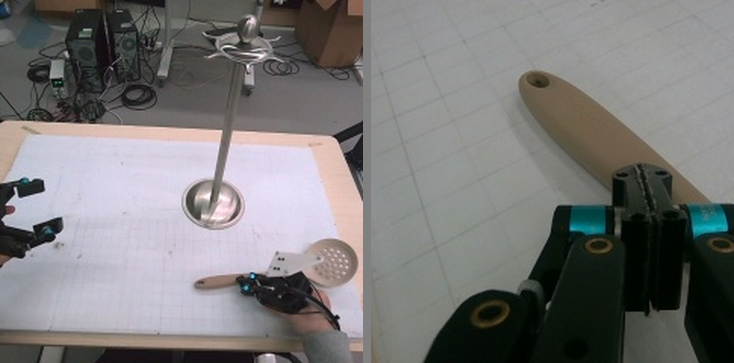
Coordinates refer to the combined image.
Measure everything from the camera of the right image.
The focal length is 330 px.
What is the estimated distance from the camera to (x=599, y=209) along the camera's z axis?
0.266 feet

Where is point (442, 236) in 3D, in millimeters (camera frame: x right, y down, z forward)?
(-40, 21, 131)

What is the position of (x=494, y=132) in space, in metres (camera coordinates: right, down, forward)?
(-0.025, -0.022, 0.154)

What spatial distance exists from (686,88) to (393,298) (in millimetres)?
145

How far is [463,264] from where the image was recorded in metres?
0.123

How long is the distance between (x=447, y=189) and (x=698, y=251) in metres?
0.108

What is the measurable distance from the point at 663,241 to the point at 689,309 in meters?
0.016

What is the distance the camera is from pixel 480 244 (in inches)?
4.94

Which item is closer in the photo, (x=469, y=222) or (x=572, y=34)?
(x=469, y=222)

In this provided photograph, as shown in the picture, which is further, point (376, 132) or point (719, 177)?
point (376, 132)

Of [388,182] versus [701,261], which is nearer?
[701,261]

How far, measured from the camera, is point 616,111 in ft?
0.481

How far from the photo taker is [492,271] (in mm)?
119

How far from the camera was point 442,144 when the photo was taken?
156 millimetres

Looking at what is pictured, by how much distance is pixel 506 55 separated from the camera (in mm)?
184

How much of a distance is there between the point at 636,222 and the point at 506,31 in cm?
16.5

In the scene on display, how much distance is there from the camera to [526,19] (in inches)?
7.87
